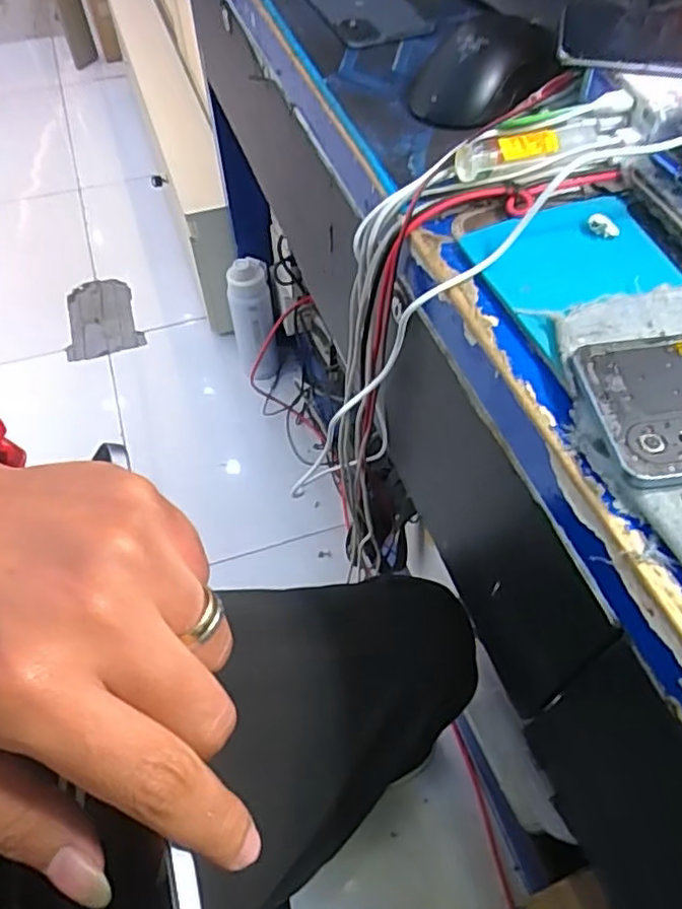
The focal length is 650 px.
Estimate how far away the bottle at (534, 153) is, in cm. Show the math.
Endpoints: (454, 166), (598, 140)
Actual size ≈ 8.7 cm
Size in the image = √((598 - 454)² + (166 - 140)²) = 146 px
Depth = focal length × actual size / size in the image = 650 × 8.7 / 146 = 38.7 cm
